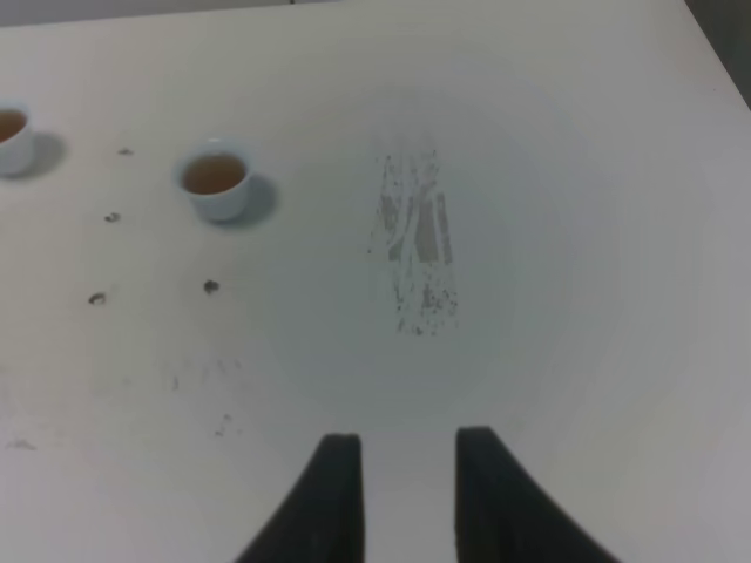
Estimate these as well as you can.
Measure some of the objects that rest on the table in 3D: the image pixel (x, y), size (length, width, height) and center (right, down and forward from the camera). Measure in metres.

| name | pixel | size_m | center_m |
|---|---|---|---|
| small white cup | [229, 205] | [0.051, 0.045, 0.035] | [-0.110, -0.063, 0.500] |

